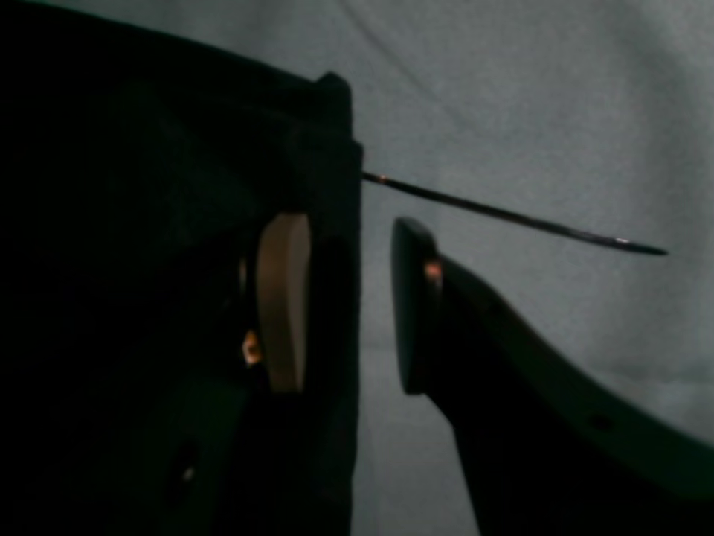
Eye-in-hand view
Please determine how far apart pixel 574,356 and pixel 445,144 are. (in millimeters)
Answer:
About 101 mm
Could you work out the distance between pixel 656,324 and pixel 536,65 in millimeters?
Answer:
About 116 mm
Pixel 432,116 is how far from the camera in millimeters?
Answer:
About 159 mm
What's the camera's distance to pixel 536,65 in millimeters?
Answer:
About 162 mm
